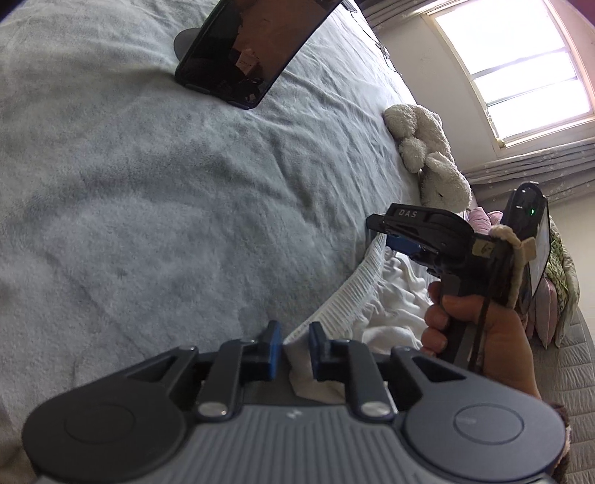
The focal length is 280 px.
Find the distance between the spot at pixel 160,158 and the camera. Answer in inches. About 5.2 in.
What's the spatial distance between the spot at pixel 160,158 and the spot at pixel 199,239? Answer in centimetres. Roughly 4.9 cm.
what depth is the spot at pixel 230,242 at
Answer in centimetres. Approximately 15.4 cm.
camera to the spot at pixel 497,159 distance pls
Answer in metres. The camera is 1.940 m from the spot at pixel 497,159.
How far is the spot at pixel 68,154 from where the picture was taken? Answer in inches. Roughly 3.6 in.
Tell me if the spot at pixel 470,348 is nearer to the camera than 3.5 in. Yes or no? no
